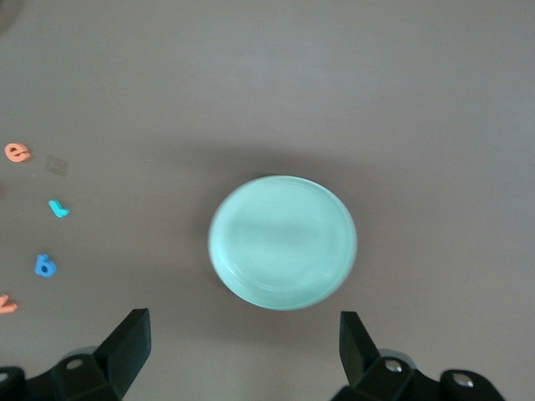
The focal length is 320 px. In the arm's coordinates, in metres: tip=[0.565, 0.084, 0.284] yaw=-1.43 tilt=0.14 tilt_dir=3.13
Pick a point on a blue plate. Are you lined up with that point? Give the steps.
Blue plate: at (282, 236)
Where the gripper would land: (263, 193)
Error right in the image: about 0.025 m
Error up in the image: about -0.064 m
Image right, in the arm's axes = (cos(yaw), sin(yaw)) = (cos(-1.43), sin(-1.43)) = (0.140, -0.990)
Image up, in the arm's axes = (-sin(yaw), cos(yaw)) = (0.990, 0.140)
Move = error right * image right + error up * image up = 0.025 * (0.140, -0.990) + (-0.064) * (0.990, 0.140) = (-0.060, -0.034) m
Goal = tip + move = (0.565, 0.084) + (-0.060, -0.034) = (0.505, 0.050) m
Length of the move = sqrt((-0.060)^2 + (-0.034)^2) = 0.069 m
Lined up (within 0.02 m)? 0.069 >= 0.02, so no
